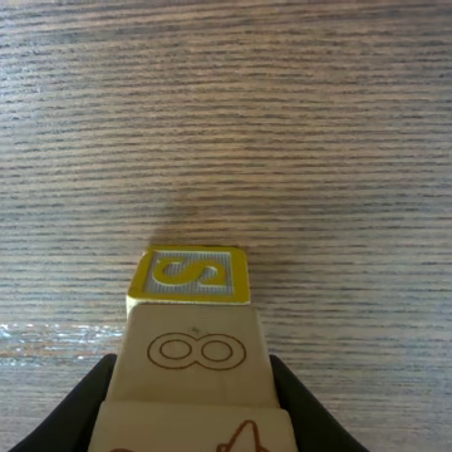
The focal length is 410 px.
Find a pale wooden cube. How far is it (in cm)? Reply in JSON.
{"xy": [138, 427], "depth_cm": 6.4}
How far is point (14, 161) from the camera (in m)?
0.117
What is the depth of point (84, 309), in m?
0.135
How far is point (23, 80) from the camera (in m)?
0.108
